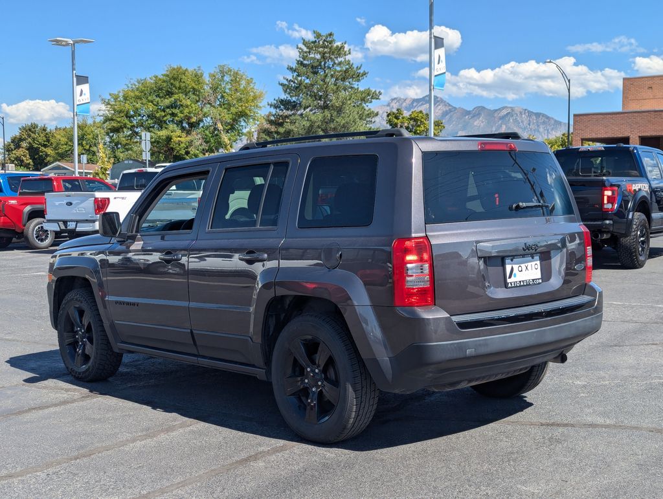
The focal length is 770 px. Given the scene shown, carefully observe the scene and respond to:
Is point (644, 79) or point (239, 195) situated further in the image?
point (644, 79)

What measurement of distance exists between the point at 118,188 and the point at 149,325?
15.4 meters

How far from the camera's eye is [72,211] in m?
18.3

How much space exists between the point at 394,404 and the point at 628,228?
8721 millimetres

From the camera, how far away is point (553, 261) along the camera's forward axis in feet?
15.7

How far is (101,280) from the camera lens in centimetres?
628

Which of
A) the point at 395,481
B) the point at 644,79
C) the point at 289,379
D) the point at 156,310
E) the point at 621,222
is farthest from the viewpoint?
the point at 644,79

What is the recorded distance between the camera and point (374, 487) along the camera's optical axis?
3.97 m

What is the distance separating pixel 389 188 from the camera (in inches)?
172

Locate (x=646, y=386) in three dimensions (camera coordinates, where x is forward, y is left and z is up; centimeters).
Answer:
(586, -240, -104)

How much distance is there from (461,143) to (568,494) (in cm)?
206

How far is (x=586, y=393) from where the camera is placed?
5.69 m

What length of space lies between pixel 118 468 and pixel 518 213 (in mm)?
2802

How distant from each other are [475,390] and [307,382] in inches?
67.5

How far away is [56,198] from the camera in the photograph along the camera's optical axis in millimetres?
18547

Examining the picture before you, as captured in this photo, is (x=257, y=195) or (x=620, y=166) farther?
(x=620, y=166)

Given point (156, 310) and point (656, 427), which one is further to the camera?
point (156, 310)

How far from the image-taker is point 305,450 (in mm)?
4602

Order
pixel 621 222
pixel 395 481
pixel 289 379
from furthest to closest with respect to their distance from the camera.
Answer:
pixel 621 222 → pixel 289 379 → pixel 395 481

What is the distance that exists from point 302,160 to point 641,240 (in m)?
10.2

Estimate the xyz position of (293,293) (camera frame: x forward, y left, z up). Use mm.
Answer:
(4676, 230, -267)

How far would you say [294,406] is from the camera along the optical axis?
4.81m

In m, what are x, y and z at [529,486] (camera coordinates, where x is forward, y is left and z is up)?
(3.94, -1.01, -1.21)
